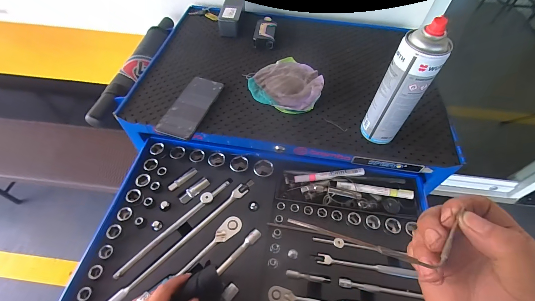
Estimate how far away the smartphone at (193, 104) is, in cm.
52.0
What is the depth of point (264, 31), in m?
0.658
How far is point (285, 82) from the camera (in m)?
0.552
